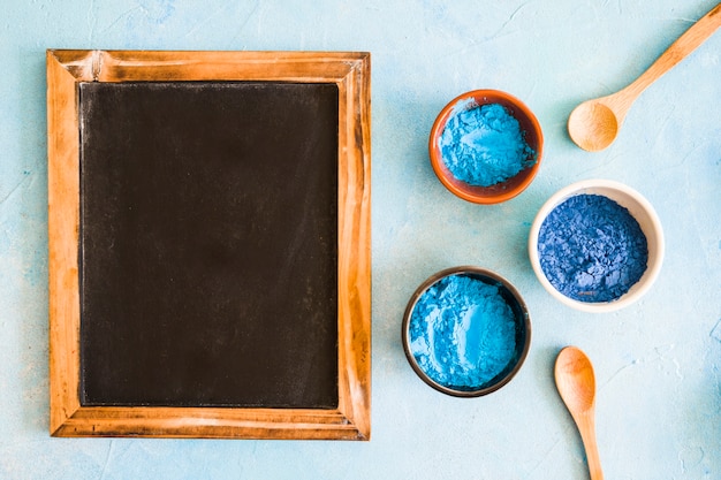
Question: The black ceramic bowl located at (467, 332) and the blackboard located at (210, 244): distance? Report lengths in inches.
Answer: About 7.0 in.

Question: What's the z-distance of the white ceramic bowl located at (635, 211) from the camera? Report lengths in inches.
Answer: About 18.7 in.

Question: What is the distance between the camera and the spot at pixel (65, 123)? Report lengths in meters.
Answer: About 0.485 m.

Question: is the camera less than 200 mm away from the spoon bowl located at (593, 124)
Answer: No.

